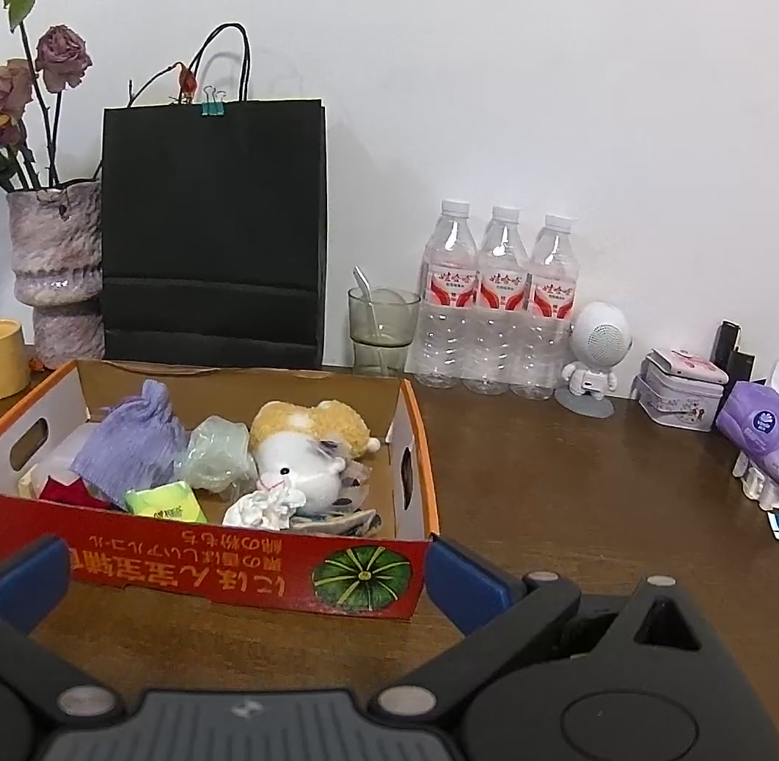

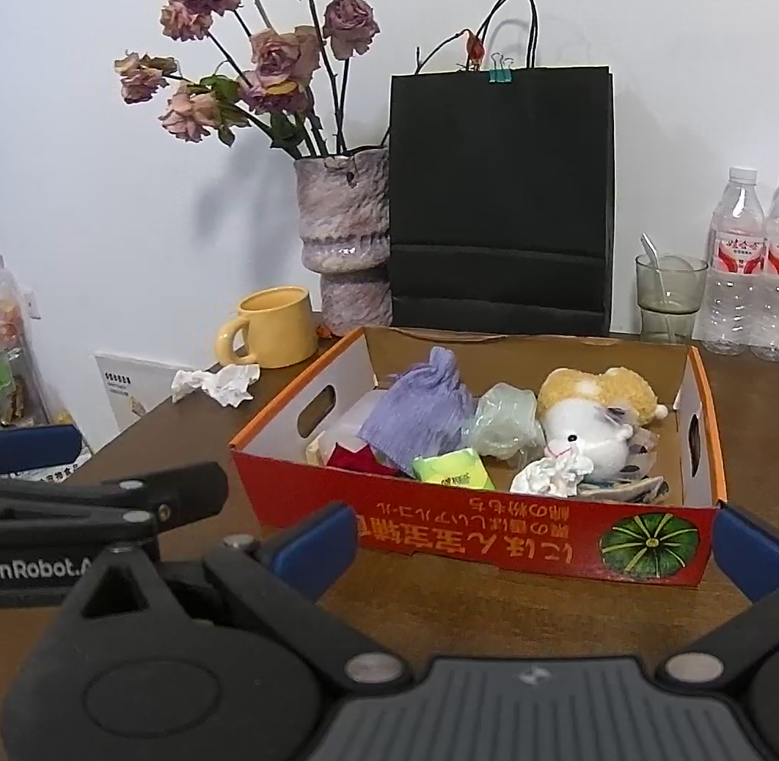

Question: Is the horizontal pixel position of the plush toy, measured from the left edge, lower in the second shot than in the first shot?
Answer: No

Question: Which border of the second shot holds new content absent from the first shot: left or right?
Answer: Left

